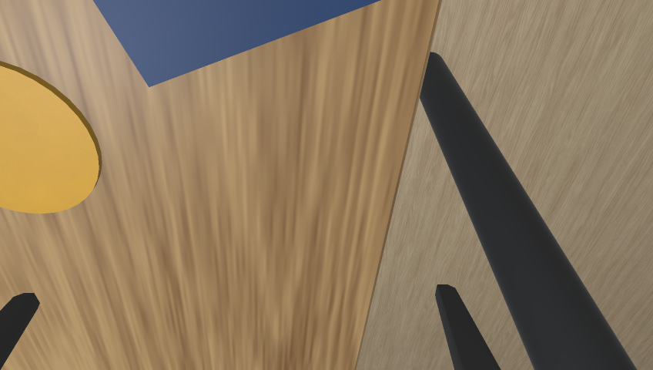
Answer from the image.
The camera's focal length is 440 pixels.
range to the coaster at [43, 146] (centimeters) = 21.9
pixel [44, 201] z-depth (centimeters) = 24.0
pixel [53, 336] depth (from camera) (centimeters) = 31.9
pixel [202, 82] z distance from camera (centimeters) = 20.5
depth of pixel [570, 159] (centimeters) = 128.9
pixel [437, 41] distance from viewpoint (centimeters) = 107.9
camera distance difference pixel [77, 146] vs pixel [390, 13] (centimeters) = 3.3
